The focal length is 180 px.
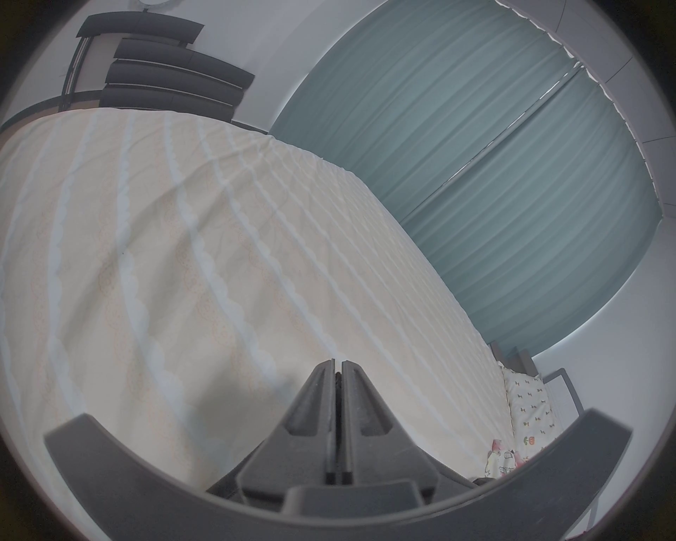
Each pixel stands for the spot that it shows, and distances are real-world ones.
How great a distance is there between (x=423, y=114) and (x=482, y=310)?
157.3cm

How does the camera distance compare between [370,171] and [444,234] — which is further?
[370,171]

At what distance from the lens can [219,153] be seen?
27.6cm

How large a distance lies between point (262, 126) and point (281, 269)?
214.7 cm

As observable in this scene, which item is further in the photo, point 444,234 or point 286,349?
point 444,234

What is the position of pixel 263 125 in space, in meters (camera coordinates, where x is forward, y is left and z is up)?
(1.549, 0.780, 1.539)

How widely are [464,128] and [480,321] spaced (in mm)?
1473

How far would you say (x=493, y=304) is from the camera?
1.150 metres

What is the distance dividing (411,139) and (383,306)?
139.4cm

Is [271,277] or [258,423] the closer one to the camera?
[258,423]

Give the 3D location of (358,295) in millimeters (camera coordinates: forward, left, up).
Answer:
(310, -36, -43)

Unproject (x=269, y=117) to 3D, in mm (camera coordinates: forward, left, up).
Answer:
(1496, 703, 1590)

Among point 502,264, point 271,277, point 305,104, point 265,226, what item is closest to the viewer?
point 271,277

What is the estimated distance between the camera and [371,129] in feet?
4.071

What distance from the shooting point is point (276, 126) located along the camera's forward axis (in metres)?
1.630

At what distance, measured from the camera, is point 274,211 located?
0.952ft

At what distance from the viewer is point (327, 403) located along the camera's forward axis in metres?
0.060

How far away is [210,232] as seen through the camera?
18.2 centimetres

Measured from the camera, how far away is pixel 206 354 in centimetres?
11.7

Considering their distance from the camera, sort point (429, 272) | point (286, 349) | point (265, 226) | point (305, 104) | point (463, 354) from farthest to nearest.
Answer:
point (305, 104) > point (429, 272) > point (463, 354) > point (265, 226) > point (286, 349)

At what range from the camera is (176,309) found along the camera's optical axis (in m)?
0.118

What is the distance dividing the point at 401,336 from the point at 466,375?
0.363 metres

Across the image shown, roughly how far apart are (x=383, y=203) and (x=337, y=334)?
135.3 cm
